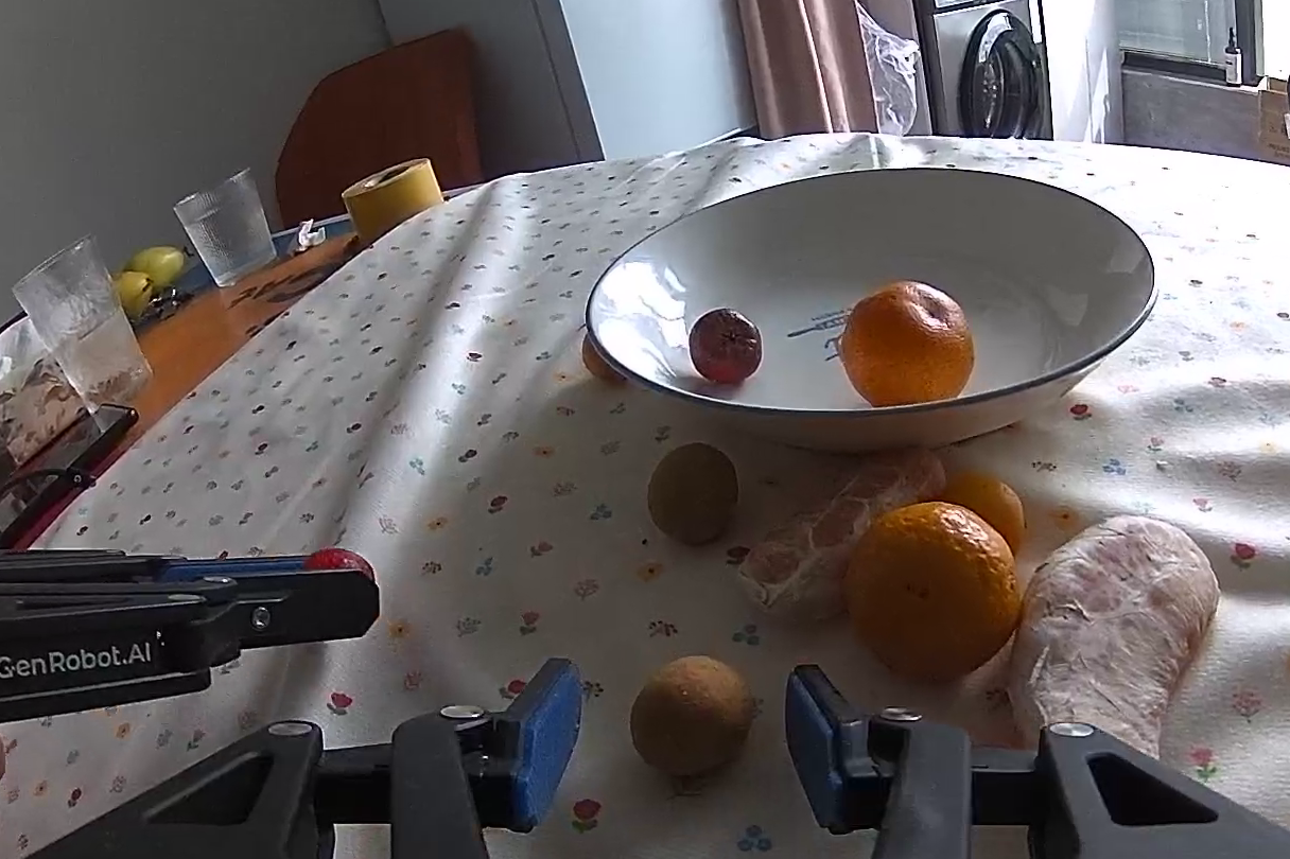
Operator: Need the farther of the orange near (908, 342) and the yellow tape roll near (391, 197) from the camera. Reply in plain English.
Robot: Between the orange near (908, 342) and the yellow tape roll near (391, 197), the object deeper in the scene is the yellow tape roll.
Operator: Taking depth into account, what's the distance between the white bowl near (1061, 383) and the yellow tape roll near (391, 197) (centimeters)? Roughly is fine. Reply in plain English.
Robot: The real-world distance between the white bowl near (1061, 383) and the yellow tape roll near (391, 197) is approximately 55 cm.
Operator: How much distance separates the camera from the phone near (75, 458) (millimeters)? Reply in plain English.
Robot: The range from the camera to the phone near (75, 458) is 417 mm.
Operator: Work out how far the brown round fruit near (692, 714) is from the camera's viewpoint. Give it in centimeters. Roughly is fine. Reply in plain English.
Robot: The camera is separated from the brown round fruit near (692, 714) by 16 cm.
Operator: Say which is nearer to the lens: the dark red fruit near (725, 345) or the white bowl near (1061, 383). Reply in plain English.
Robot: Between the dark red fruit near (725, 345) and the white bowl near (1061, 383), the lens is nearest to the white bowl.
